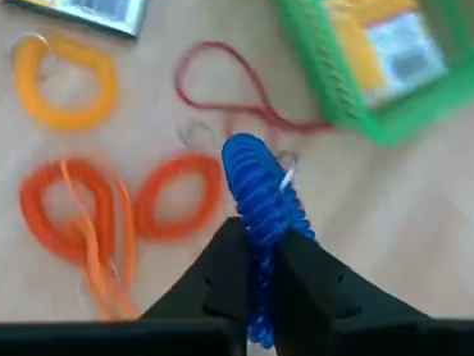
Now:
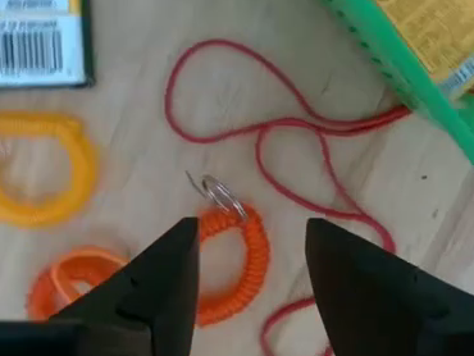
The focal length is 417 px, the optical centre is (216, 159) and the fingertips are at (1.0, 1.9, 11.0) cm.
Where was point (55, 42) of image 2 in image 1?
[124, 3]
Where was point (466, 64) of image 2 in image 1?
[370, 95]
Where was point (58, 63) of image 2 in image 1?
[121, 16]
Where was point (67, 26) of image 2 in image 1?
out of view
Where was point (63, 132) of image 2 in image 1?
[102, 66]
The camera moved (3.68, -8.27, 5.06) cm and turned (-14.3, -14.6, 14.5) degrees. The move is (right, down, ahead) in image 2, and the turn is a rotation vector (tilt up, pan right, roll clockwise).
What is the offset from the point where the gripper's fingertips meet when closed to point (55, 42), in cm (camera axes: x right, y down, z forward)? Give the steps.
Match in image 1: (124, 3)
Lens distortion: small
Corrected for the turn = (124, 3) rotated by (14.3, 14.6, -14.5) degrees = (173, -103)
Shift in y = -103 - 42 = -145 px
Pixels from centre = -103 - 159 = -262 px
Depth = (focal length * move down - pixels from centre * move ahead) / shift = (417 * (-8.27) - (-262) * 5.06) / (-145) = (-3448.59 - (-1325.72)) / (-145) = -2122.87 / (-145) = 14.6 cm
Right of the camera = (x - centre x) * depth / focal length = (55 - 216) * 14.6 / 417 = -5.6 cm
Down from the camera = (y - centre y) * depth / focal length = (42 - 159) * 14.6 / 417 = -4.1 cm
Offset = (right, down, depth) - fingertips = (-5.6, -4.1, 14.6) - (1.0, 1.9, 11.0) = (-6.6, -6.0, 3.6) cm
Is that point where the fingertips would close? no
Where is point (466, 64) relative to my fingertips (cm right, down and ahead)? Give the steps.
Match in image 1: (370, 95)
Lens distortion: small
Corrected for the turn = (370, 95) rotated by (14.3, 14.6, -14.5) degrees = (486, -99)
Shift in y = -99 - 64 = -163 px
Pixels from centre = -99 - 159 = -258 px
Depth = (focal length * move down - pixels from centre * move ahead) / shift = (417 * (-8.27) - (-258) * 5.06) / (-163) = (-3448.59 - (-1305.48)) / (-163) = -2143.11 / (-163) = 13.1 cm
Right of the camera = (x - centre x) * depth / focal length = (466 - 216) * 13.1 / 417 = 7.9 cm
Down from the camera = (y - centre y) * depth / focal length = (64 - 159) * 13.1 / 417 = -3.0 cm
Offset = (right, down, depth) - fingertips = (7.9, -3.0, 13.1) - (1.0, 1.9, 11.0) = (6.9, -4.9, 2.1) cm
Is that point where the fingertips would close? no
